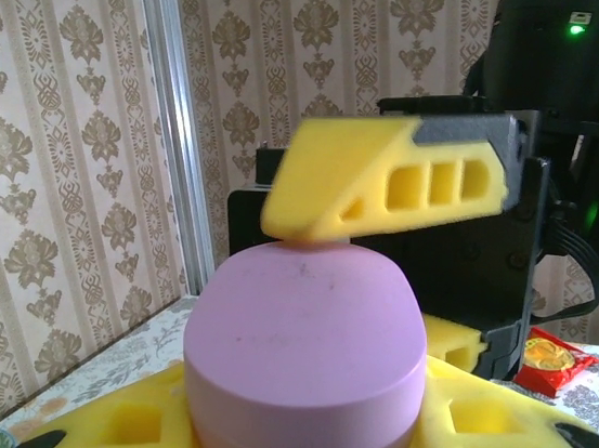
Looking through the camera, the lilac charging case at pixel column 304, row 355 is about 5.8 cm away.
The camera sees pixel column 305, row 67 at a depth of 62.6 cm.
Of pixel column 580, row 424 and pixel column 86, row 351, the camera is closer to pixel column 580, row 424.
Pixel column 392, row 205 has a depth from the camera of 9.9 cm.
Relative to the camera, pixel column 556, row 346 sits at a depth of 49.3 cm.
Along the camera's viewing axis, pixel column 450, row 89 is 55.9 cm out.
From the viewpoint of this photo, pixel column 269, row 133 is 68.0 cm away.
